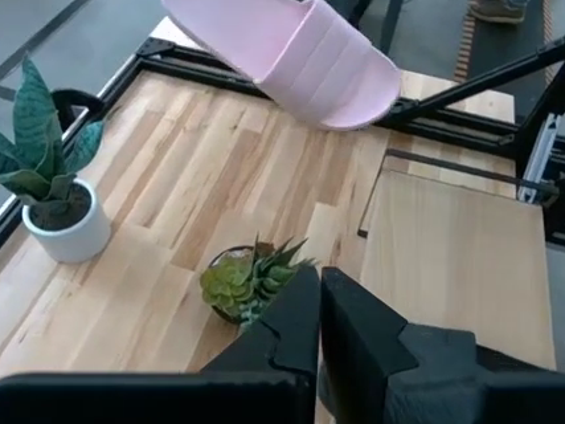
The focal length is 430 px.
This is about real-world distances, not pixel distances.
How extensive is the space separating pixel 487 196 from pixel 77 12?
279.1cm

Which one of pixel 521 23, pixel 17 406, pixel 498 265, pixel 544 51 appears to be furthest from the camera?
pixel 521 23

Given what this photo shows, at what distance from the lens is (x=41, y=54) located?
2313 millimetres

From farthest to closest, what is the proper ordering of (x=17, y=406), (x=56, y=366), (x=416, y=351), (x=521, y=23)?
(x=521, y=23), (x=56, y=366), (x=416, y=351), (x=17, y=406)

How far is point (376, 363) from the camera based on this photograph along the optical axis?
0.199 ft

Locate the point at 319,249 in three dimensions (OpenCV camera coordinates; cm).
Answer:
(5.5, 5.6, 63.9)

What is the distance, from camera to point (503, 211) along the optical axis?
50.9 centimetres

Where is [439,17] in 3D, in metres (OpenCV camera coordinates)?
(0.950, -1.168, 2.563)

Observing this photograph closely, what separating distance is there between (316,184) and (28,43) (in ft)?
7.82

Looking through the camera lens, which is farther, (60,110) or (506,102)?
(506,102)

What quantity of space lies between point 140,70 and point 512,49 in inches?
88.38

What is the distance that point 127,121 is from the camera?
777 mm

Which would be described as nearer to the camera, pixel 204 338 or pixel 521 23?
pixel 204 338

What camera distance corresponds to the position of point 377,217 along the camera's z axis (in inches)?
19.52

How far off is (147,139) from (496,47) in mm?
2295

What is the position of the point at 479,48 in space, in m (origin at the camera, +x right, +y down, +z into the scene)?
(1.091, -0.903, 2.346)

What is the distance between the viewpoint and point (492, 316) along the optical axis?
43.0cm

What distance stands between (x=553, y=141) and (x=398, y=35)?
6.451 feet

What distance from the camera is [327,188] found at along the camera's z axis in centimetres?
70.8

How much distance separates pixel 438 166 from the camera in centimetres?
74.5

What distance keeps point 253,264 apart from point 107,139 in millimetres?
396

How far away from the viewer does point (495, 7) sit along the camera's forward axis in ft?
8.22
